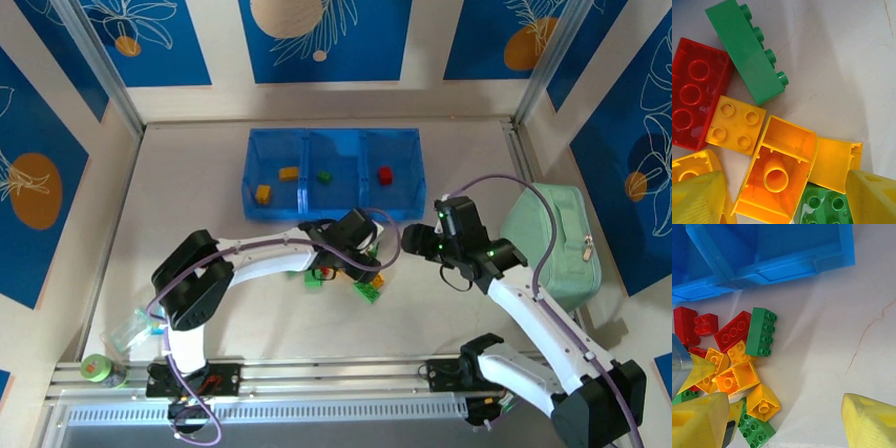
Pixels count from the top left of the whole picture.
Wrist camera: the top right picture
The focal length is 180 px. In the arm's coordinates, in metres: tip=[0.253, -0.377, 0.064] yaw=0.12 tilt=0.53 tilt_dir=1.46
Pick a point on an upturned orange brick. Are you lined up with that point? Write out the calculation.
Upturned orange brick: pixel (775, 177)
Going straight down, the gripper lands at: (784, 177)
Gap right in the picture ≈ -0.005 m
Gap up in the picture ≈ 0.000 m
Picture right, in the arm's axes = (cos(yaw), sin(yaw)) = (cos(0.12), sin(0.12)) = (0.993, 0.120)
Picture up, in the arm's axes = (-sin(yaw), cos(yaw)) = (-0.120, 0.993)
Move = gap right × picture right + gap up × picture up = -0.005 × (0.993, 0.120) + 0.000 × (-0.120, 0.993) = (-0.005, -0.001) m
Goal = tip + move = (0.253, -0.377) + (-0.005, -0.001) = (0.248, -0.378) m
Length of the move = √((-0.005)² + (-0.001)²) = 0.005 m
Lined up (within 0.02 m)? 0.005 < 0.02, so yes
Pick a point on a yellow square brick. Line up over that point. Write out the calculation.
Yellow square brick: pixel (736, 123)
Going straight down, the gripper lands at: (784, 177)
Gap right in the picture ≈ -0.028 m
Gap up in the picture ≈ 0.030 m
Picture right, in the arm's axes = (cos(yaw), sin(yaw)) = (cos(0.12), sin(0.12)) = (0.993, 0.120)
Picture up, in the arm's axes = (-sin(yaw), cos(yaw)) = (-0.120, 0.993)
Move = gap right × picture right + gap up × picture up = -0.028 × (0.993, 0.120) + 0.030 × (-0.120, 0.993) = (-0.031, 0.026) m
Goal = tip + move = (0.253, -0.377) + (-0.031, 0.026) = (0.222, -0.351) m
Length of the move = √((-0.031)² + 0.026²) = 0.040 m
Lined up already (within 0.02 m)? 0.040 ≥ 0.02, so no
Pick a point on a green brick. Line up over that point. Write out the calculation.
Green brick: pixel (822, 207)
Going straight down, the gripper lands at: (784, 177)
Gap right in the picture ≈ 0.027 m
Gap up in the picture ≈ -0.026 m
Picture right, in the arm's axes = (cos(yaw), sin(yaw)) = (cos(0.12), sin(0.12)) = (0.993, 0.120)
Picture up, in the arm's axes = (-sin(yaw), cos(yaw)) = (-0.120, 0.993)
Move = gap right × picture right + gap up × picture up = 0.027 × (0.993, 0.120) + (-0.026) × (-0.120, 0.993) = (0.030, -0.023) m
Goal = tip + move = (0.253, -0.377) + (0.030, -0.023) = (0.283, -0.400) m
Length of the move = √(0.030² + (-0.023)²) = 0.038 m
Lined up already (within 0.02 m)? 0.038 ≥ 0.02, so no
